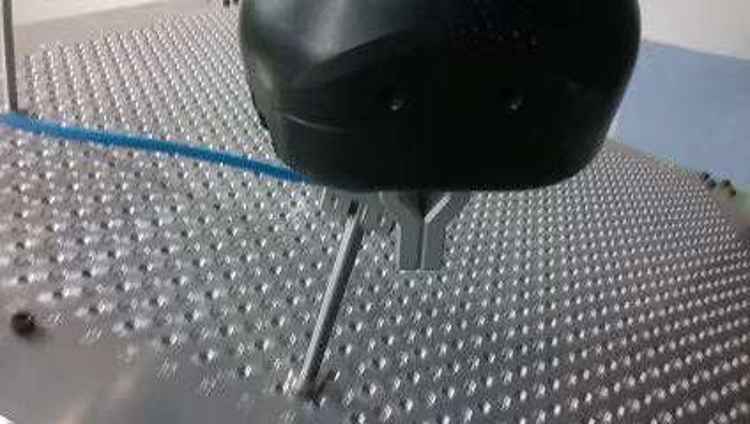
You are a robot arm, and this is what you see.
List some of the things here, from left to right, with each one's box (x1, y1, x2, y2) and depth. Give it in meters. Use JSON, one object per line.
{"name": "metal rod", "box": [2, 0, 19, 111], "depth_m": 0.358}
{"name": "black screw", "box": [11, 311, 35, 336], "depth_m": 0.245}
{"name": "metal rod", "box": [295, 203, 366, 398], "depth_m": 0.232}

